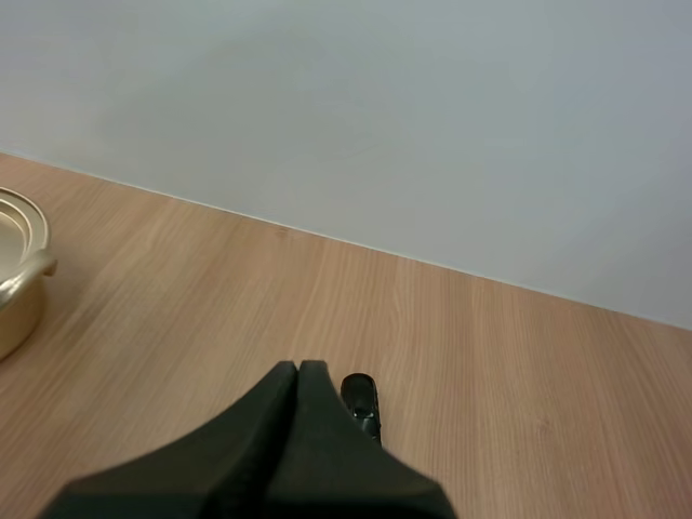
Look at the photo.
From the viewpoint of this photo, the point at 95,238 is 0.410 meters away.
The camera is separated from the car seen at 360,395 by 0.316 meters.
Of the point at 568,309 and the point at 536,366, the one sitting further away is the point at 568,309.
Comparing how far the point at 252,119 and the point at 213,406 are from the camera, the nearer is the point at 213,406.
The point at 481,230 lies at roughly 0.431 meters from the camera.
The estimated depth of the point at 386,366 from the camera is 0.363 meters.
